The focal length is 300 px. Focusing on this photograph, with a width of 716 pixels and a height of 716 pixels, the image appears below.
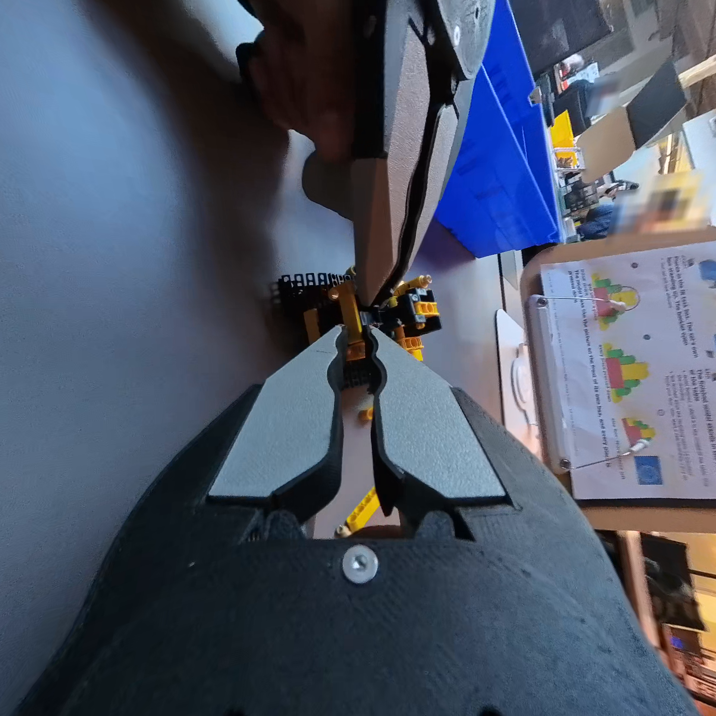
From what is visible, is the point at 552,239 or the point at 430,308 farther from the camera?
the point at 552,239

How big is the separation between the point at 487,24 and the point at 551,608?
22.1 cm

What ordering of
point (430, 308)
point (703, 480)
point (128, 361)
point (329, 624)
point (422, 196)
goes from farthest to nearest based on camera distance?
point (703, 480)
point (430, 308)
point (422, 196)
point (128, 361)
point (329, 624)

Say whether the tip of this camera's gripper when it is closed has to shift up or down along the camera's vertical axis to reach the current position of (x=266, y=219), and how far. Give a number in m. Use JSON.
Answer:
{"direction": "up", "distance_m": 0.067}

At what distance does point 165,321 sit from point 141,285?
0.054 feet

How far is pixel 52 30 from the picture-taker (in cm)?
11.6

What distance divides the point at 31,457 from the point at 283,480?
0.093 metres

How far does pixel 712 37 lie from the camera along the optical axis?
4357 mm

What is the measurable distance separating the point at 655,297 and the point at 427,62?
0.389m

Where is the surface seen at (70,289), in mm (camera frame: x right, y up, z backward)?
(-104, 25, -109)

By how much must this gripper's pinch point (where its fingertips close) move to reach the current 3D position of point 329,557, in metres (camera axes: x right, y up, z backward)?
(-0.004, -0.048, 0.102)

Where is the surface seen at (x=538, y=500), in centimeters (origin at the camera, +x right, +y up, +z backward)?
(3.8, -3.0, -6.4)

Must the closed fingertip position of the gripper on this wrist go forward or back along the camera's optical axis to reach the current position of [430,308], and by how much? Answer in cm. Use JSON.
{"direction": "forward", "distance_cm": 1.9}

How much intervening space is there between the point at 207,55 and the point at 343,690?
0.254 meters

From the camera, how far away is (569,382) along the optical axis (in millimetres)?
358

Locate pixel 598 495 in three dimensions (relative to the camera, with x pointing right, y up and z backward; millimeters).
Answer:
(273, -155, -340)

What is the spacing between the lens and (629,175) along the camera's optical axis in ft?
14.579

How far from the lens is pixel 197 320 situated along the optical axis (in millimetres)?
140

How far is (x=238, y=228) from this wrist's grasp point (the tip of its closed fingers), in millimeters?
85

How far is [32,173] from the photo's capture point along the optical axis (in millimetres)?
106

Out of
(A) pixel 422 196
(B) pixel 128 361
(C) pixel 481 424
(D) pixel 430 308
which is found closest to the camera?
(C) pixel 481 424

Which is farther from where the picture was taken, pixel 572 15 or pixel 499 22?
pixel 572 15

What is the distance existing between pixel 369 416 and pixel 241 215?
14.5 centimetres

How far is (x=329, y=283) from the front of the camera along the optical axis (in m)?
0.172

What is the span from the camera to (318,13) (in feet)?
0.366

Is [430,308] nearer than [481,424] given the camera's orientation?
No

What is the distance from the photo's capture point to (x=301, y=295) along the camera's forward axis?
167 millimetres
